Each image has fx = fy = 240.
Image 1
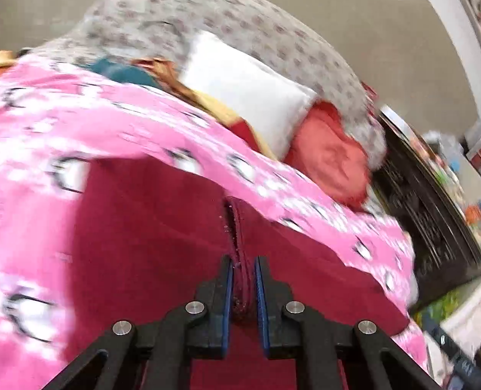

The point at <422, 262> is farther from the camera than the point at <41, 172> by 0.66 m.
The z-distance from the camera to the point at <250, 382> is 0.13 m.
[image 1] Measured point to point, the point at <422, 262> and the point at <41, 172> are 1.26 m apart.
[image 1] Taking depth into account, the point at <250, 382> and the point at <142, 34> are 0.78 m apart.
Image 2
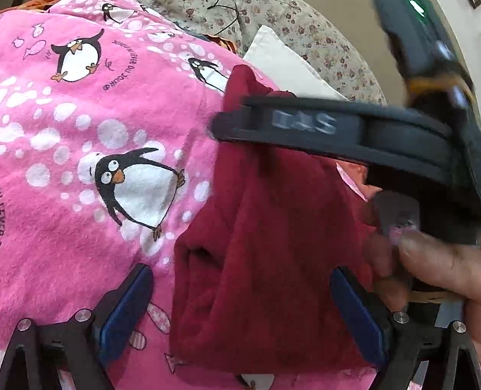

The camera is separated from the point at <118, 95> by 0.12 m.
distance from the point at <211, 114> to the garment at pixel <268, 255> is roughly 0.10 m
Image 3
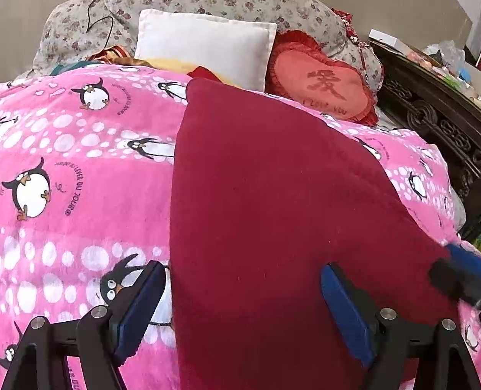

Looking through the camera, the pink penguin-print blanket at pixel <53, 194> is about 0.12 m away.
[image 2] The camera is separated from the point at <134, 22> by 0.23 m.
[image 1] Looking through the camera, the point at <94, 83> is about 0.31 m away.
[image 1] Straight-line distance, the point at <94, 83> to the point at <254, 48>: 0.52 m.
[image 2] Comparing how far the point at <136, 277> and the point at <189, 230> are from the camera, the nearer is the point at <136, 277>.
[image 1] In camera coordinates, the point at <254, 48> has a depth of 0.64 m.
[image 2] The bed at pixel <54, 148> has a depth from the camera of 0.09 m.
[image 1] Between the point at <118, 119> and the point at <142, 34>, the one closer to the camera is the point at <118, 119>.
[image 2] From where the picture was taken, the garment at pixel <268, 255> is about 0.12 m away.
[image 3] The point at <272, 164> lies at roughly 0.15 m from the camera.
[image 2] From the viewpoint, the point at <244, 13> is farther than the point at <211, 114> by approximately 0.44 m.
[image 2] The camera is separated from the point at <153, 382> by 0.08 m.
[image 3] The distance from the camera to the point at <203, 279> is 0.11 m.
